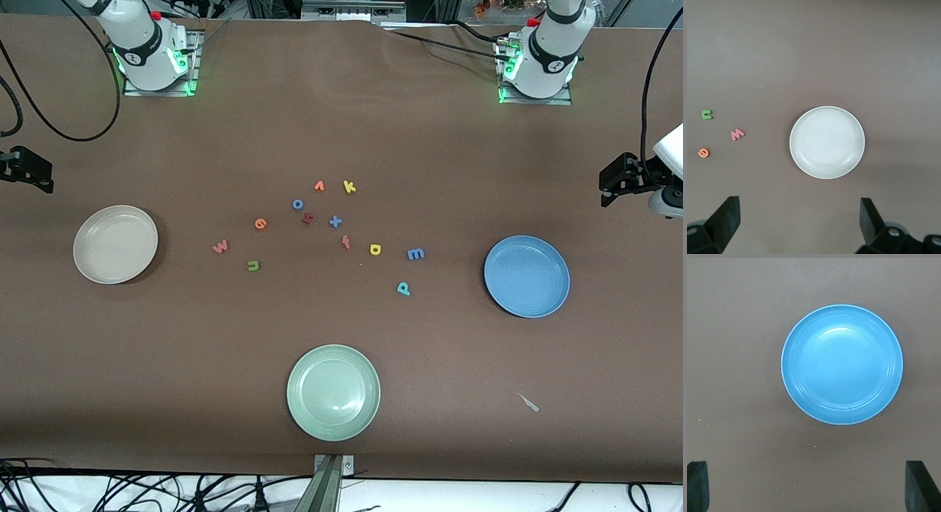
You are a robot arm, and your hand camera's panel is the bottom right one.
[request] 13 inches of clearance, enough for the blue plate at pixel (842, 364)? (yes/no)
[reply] yes
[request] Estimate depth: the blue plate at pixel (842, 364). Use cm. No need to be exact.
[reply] about 56 centimetres
